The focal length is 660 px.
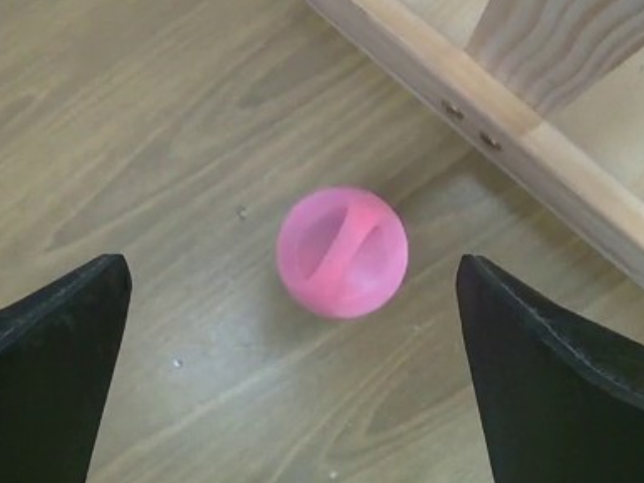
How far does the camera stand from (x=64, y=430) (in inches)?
4.58

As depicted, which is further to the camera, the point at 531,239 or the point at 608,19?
the point at 531,239

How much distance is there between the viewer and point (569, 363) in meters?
0.087

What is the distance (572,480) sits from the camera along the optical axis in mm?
87

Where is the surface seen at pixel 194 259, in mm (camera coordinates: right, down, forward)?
(-64, 9, 333)

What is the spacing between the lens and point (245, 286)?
13.04 inches

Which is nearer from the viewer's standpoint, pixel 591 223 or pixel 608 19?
pixel 608 19

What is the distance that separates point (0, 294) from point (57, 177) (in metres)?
0.066

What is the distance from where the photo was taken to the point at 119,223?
1.099 ft

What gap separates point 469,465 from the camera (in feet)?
1.065

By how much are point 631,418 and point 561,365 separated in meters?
0.019

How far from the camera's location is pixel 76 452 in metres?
0.122

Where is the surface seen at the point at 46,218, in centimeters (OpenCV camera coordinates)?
(-14.3, -1.2, 33.7)

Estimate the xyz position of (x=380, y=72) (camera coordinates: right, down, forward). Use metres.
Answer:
(0.030, -0.087, 0.331)

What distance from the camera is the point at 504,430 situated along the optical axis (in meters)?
0.118

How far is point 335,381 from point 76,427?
216 millimetres

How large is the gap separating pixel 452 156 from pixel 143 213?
0.524 feet

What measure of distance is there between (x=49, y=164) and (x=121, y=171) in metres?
0.039

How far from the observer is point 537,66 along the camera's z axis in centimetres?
23.7

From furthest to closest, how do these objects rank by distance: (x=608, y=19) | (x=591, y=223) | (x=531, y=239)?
(x=531, y=239), (x=591, y=223), (x=608, y=19)

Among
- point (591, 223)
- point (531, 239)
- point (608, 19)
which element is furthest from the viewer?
point (531, 239)

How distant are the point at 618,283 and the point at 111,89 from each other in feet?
0.902

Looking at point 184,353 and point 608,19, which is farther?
point 184,353
